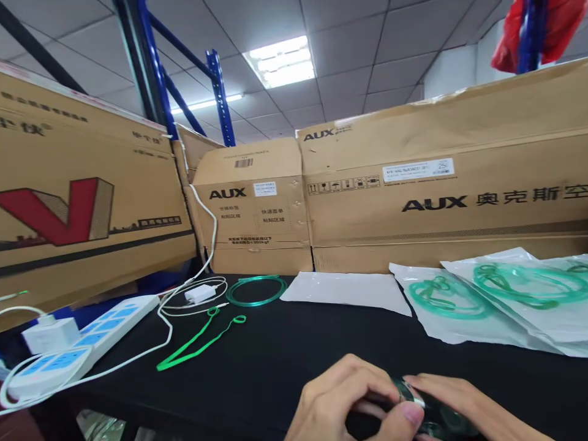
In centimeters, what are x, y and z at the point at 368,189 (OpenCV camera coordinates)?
(18.3, -10.0, 47.5)

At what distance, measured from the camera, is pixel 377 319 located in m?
0.34

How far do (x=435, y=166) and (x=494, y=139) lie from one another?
13.1cm

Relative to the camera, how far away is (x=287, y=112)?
97.27 inches

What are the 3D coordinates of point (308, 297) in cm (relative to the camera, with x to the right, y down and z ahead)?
(3.1, 21.9, 41.5)

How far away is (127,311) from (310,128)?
2.366ft

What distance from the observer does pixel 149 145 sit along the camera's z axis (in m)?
0.52

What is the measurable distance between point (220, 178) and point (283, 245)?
0.33 meters

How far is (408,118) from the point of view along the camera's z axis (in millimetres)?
454

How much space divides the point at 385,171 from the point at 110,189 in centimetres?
62.5

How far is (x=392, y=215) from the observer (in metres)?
0.47

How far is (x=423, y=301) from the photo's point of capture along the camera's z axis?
1.218ft

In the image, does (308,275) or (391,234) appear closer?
(391,234)

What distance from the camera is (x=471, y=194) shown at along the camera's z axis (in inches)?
16.72

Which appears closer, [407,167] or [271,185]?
[407,167]

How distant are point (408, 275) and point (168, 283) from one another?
2.243 ft

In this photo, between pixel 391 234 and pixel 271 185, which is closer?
pixel 391 234

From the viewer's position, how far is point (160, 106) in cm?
55.7

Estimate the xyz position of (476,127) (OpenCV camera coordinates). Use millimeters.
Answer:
(398, -268, 420)

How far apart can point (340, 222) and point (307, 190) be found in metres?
0.15

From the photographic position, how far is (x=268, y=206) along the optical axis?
555mm
